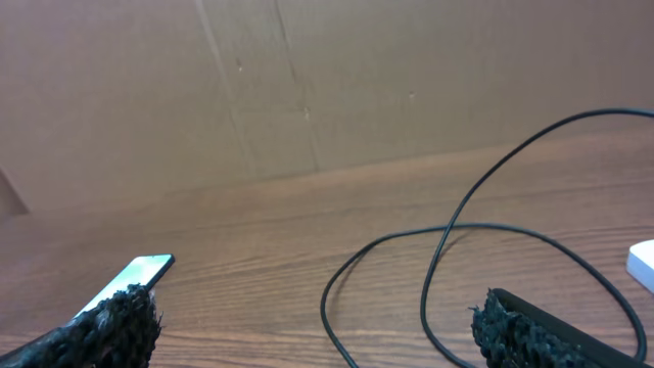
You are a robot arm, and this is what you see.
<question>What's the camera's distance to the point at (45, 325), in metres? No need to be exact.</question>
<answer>It's about 0.43 metres away.</answer>
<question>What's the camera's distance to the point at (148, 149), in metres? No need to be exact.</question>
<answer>It's about 0.72 metres away.</answer>
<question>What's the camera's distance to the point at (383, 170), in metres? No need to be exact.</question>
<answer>It's about 0.59 metres away.</answer>
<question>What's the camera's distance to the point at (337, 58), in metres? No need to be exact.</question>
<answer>It's about 0.56 metres away.</answer>
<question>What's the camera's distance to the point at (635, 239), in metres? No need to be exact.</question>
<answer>It's about 0.32 metres away.</answer>
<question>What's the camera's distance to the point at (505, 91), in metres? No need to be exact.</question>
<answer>It's about 0.54 metres away.</answer>
